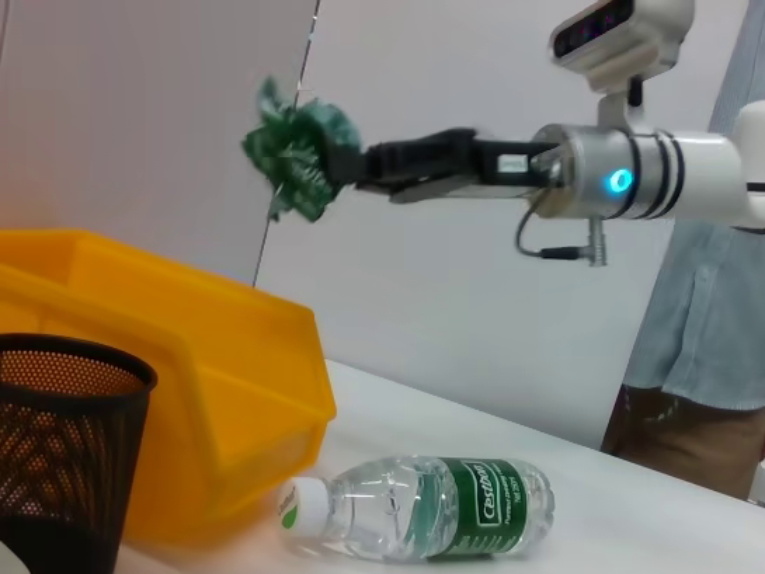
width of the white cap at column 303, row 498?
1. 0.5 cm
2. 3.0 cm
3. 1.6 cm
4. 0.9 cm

2

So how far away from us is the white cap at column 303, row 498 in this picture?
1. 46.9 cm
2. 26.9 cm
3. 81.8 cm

1

